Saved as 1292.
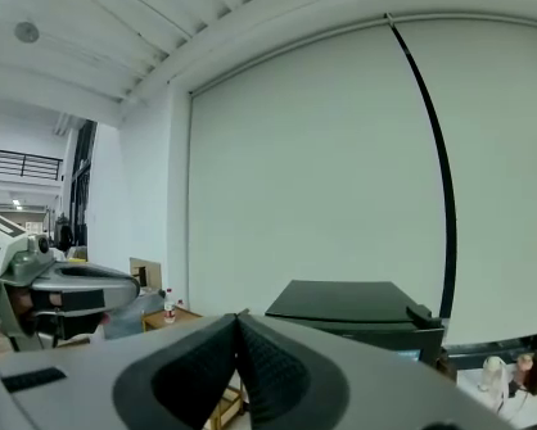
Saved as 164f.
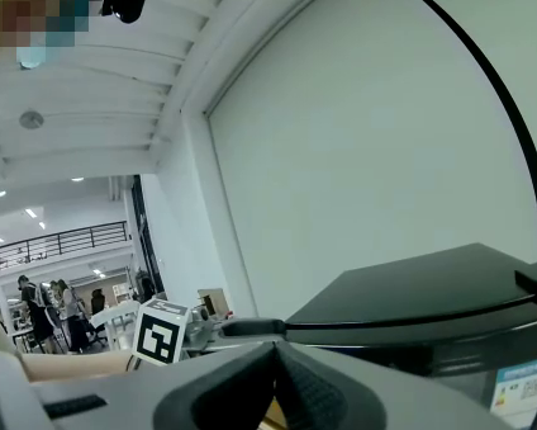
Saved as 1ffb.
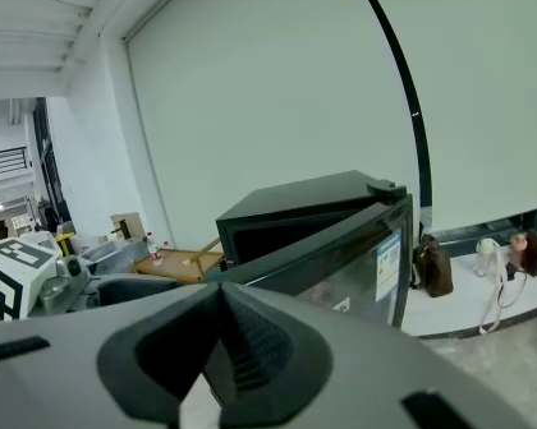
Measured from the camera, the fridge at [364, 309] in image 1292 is 44.5cm away.
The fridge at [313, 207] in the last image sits 38.9cm from the camera.
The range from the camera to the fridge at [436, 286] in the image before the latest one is 21.4cm.
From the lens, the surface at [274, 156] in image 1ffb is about 106.8cm away.
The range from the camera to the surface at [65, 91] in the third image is 125.3cm.
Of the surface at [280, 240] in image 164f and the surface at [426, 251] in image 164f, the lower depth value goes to the surface at [426, 251] in image 164f.
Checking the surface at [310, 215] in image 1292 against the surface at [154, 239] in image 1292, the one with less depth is the surface at [310, 215] in image 1292.
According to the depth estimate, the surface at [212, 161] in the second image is 167.8cm from the camera.
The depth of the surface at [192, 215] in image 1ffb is 141.9cm.
